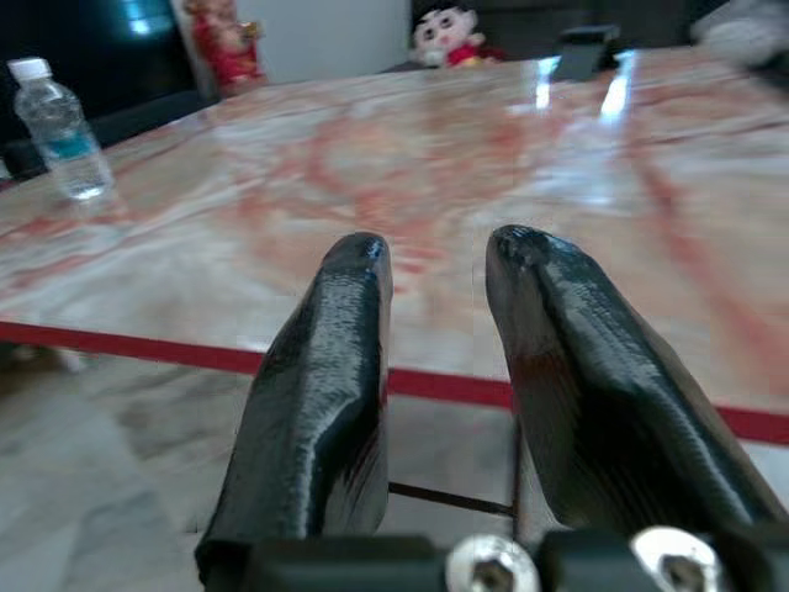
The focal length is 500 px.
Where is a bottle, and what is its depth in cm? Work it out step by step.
Pixel: (47, 107)
Edge pixels: (33, 140), (82, 113)
Size in pixels = √((82 - 33)² + (140 - 113)²) = 56 px
Real size ≈ 6.0 cm
Distance from the camera = focal length · real size / size in pixels = 500 · 6.0 / 56 = 53.6 cm
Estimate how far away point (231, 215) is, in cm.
43.2
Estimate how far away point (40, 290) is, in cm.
35.9
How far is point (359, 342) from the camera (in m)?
0.062
